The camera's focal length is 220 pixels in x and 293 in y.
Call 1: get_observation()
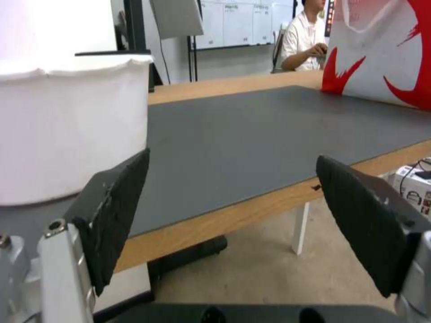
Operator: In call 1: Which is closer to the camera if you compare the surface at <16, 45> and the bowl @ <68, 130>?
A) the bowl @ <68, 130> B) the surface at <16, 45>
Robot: A)
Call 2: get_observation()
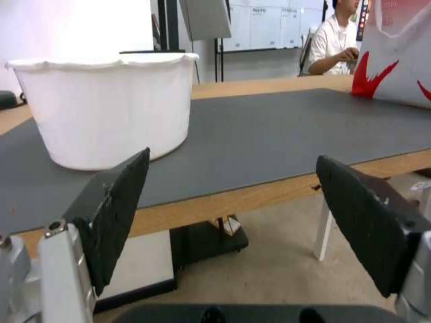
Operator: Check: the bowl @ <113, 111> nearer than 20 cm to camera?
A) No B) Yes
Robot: A)
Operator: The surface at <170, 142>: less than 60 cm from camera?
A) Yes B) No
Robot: A)
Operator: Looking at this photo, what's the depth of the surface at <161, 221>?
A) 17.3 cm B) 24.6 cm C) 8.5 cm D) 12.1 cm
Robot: B)
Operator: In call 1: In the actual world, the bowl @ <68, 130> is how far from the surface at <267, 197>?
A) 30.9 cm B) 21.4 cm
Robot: B)
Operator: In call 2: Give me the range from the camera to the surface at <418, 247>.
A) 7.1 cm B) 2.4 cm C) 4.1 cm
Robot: A)
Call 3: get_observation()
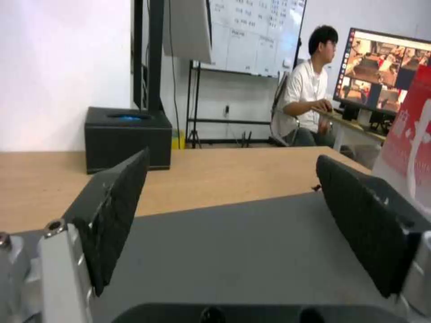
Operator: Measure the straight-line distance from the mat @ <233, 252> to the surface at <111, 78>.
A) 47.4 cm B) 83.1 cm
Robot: A)
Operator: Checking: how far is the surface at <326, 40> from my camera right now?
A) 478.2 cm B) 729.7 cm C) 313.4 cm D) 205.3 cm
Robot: D)
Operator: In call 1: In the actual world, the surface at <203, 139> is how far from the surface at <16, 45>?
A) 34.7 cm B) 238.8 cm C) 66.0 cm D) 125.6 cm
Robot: C)
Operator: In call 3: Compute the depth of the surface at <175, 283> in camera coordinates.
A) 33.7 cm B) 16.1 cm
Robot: A)
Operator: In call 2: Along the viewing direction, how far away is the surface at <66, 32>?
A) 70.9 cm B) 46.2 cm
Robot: A)
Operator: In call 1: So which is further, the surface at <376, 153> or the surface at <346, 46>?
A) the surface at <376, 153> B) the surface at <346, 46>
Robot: B)
